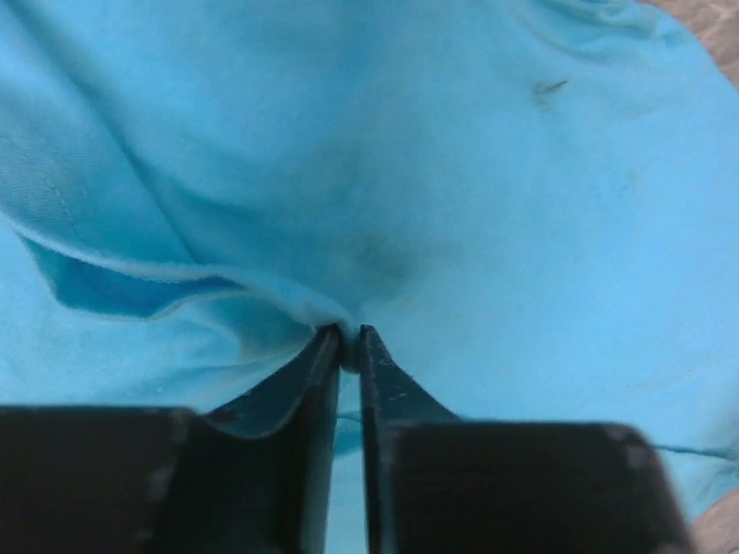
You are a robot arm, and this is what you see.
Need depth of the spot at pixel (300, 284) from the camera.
~6.2 inches
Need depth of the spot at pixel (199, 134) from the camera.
~4.9 inches
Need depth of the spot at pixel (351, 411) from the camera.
~7.6 inches
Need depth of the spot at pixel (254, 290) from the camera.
~5.8 inches
